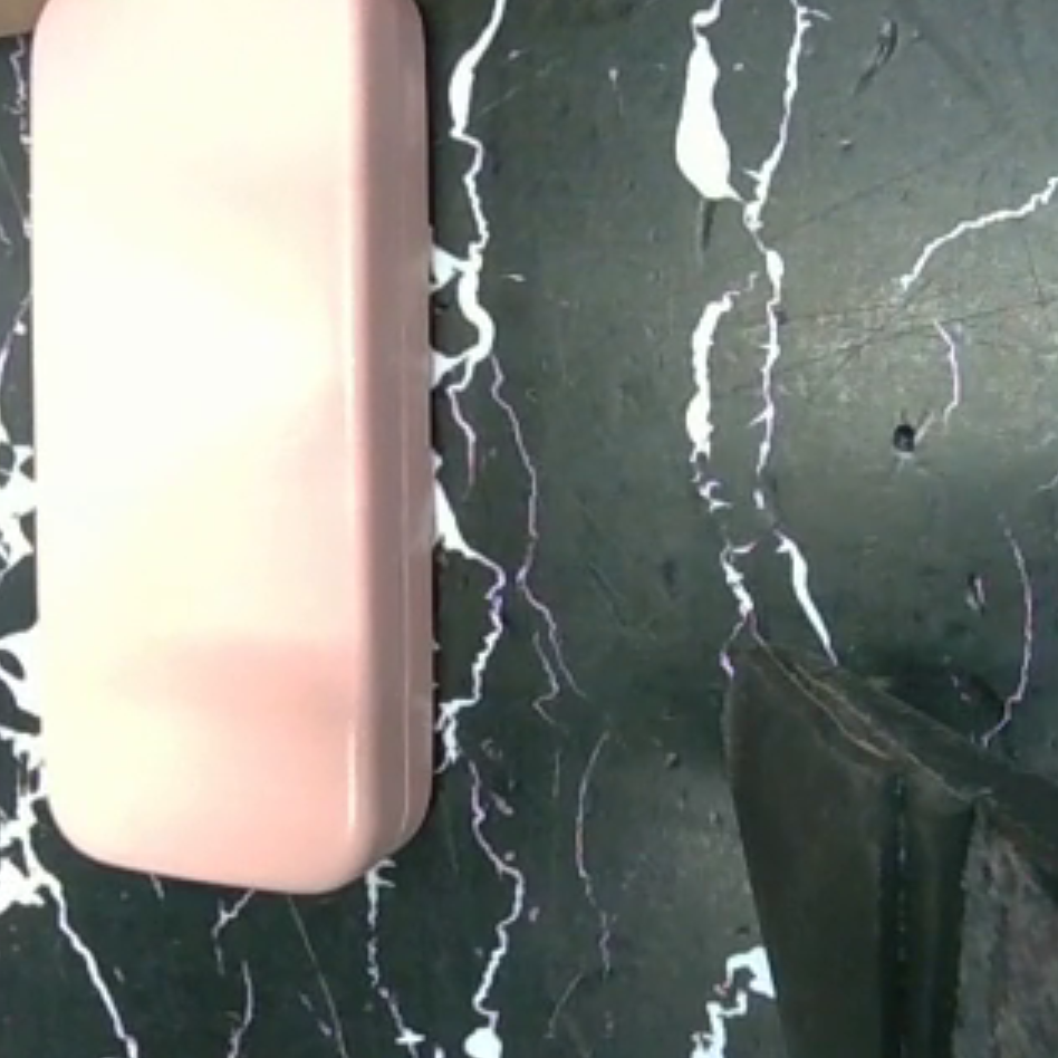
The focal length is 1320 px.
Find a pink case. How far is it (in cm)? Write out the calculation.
Position in the image: (225, 102)
Opposite edges: (38, 410), (426, 410)
Apparent size = 426 - 38 = 388 px
Physical size ≈ 7.1 cm
Depth = focal length * physical size / apparent size = 1320 * 7.1 / 388 = 24.2 cm
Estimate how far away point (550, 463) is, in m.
0.231
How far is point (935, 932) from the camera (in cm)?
9.5
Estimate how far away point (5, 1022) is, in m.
0.288
